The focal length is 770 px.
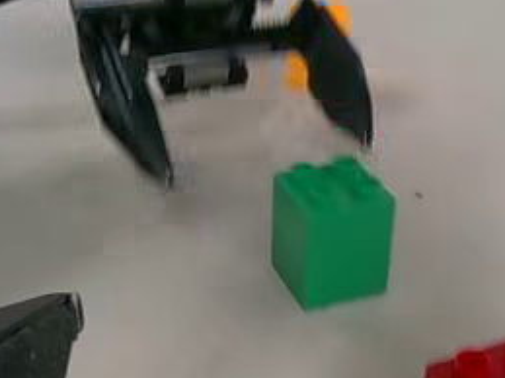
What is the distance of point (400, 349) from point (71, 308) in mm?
158

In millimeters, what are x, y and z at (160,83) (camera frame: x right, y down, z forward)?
(-35, -41, 308)

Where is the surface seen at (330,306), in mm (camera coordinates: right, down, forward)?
(27, 41, 263)

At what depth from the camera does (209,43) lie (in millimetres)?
305

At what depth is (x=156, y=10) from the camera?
291mm

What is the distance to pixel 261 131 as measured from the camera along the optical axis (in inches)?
15.12

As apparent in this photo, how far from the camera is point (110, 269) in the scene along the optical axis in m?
0.290

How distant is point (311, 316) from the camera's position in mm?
260

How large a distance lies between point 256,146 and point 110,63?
10.9cm

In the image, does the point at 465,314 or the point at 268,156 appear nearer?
the point at 465,314

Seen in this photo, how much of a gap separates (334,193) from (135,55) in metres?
0.093

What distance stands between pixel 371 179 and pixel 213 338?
0.240 ft

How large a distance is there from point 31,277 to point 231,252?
0.241ft

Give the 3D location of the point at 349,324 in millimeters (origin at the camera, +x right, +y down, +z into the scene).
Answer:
(33, 46, 255)

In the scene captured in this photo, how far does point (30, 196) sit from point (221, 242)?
0.298 ft

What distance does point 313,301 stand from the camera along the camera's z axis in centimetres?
25.5

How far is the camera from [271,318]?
260 millimetres

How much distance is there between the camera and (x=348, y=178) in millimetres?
254

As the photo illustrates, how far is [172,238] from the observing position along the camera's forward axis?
0.309 m
